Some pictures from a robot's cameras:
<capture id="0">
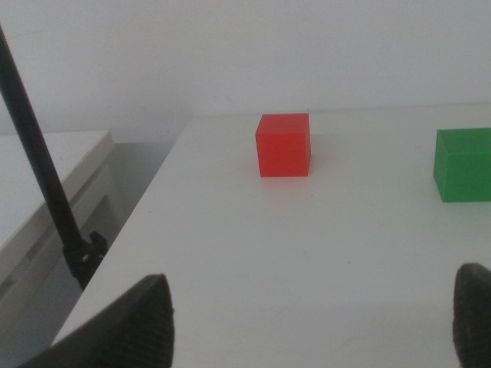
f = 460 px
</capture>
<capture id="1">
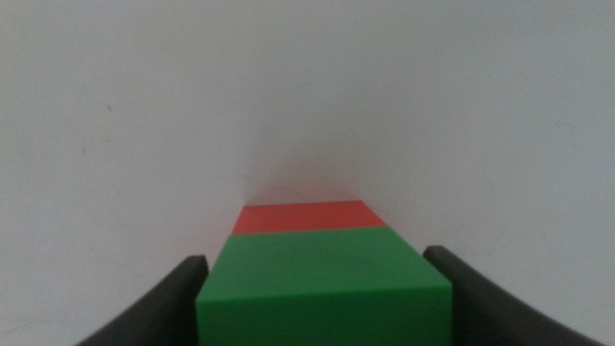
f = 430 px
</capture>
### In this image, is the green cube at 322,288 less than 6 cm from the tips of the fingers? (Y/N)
Y

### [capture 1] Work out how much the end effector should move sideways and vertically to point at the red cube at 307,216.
left: 0.4 cm; up: 0.2 cm

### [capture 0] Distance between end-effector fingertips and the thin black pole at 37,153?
approximately 41.1 cm

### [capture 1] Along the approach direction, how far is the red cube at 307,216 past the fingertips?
approximately 3.8 cm

